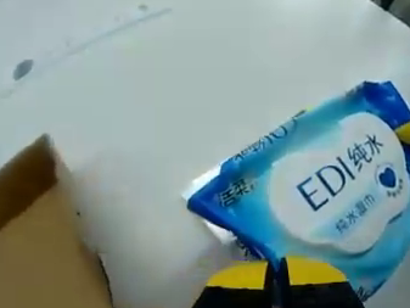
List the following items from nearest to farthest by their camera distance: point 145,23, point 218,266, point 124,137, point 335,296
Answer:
point 335,296 < point 218,266 < point 124,137 < point 145,23

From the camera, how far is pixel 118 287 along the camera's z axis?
170 millimetres

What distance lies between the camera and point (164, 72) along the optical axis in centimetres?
27.8

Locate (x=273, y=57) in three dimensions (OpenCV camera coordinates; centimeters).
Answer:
(8.0, -11.9, 29.3)

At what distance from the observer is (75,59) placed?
299 millimetres

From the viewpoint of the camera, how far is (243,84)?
26.8cm

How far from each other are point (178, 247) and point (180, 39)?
249 millimetres

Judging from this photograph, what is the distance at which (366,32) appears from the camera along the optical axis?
1.137 feet

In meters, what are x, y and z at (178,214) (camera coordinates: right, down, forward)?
(-0.023, 0.047, 0.199)

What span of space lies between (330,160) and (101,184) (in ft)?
0.60

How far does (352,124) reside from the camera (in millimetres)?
147

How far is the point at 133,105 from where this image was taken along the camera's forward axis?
25.5cm

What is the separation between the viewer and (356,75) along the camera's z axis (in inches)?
11.12

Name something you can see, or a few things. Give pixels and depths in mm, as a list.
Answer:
- bare white round tabletop (184,37): 313 mm
- white oval label (332,180): 125 mm

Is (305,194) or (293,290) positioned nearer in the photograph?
(293,290)

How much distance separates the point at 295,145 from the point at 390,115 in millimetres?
90

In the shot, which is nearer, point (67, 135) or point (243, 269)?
point (243, 269)

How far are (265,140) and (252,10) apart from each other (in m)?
0.31
